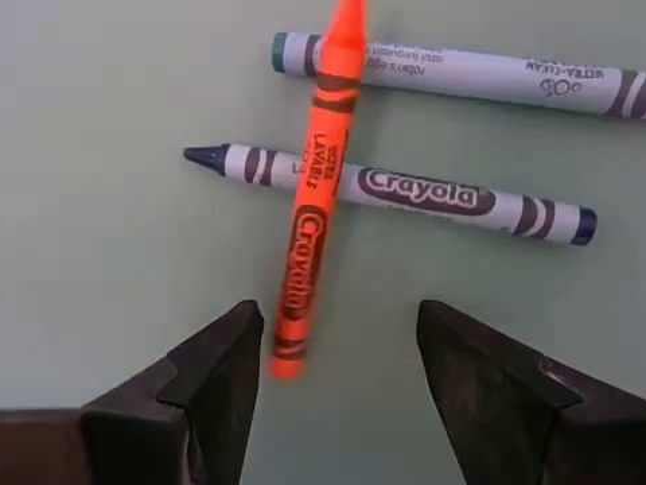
Aiming the end effector at the orange crayon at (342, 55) requires, in the camera image, a move up.
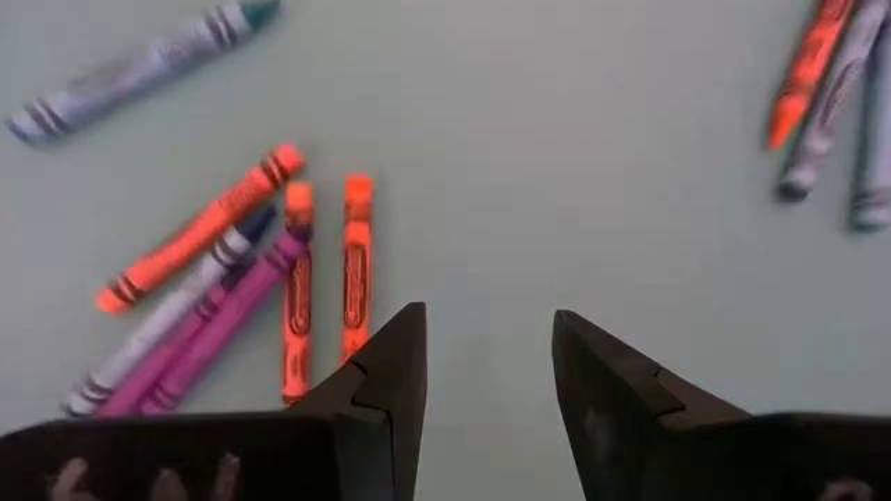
Aiming the end effector at the pink crayon at (121, 405) requires, in the camera image, a move down.
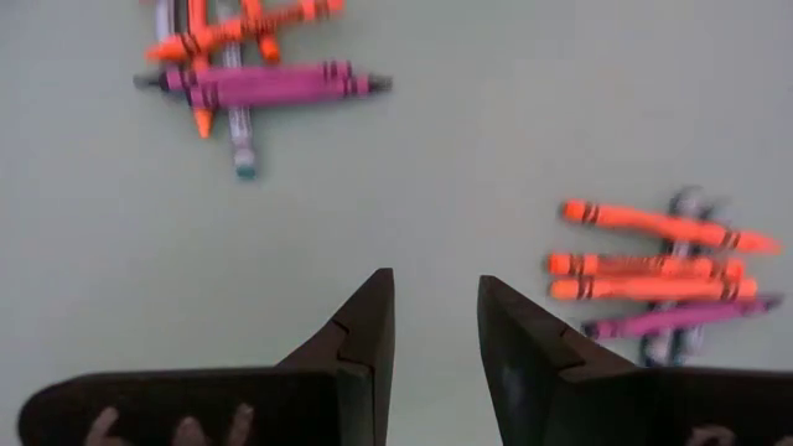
Aiming the end effector at the purple wax crayon at (263, 93) requires, in the camera image, a move up.
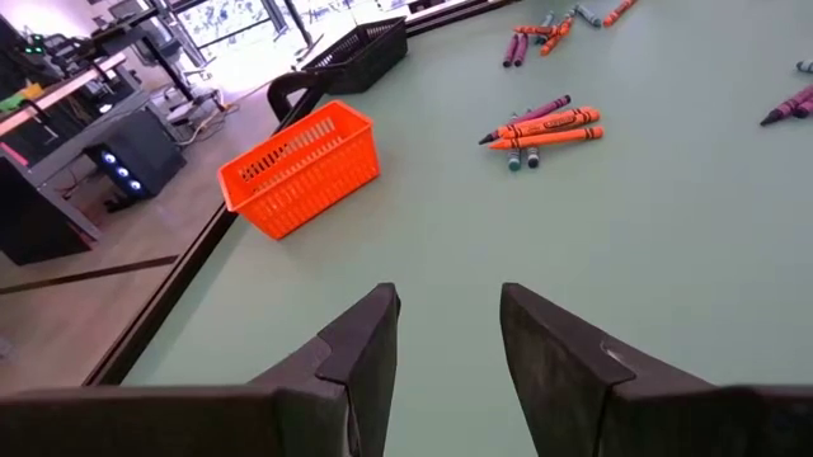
Aiming the end effector at the orange crayon at (593, 132) requires, in the camera image, a move up.
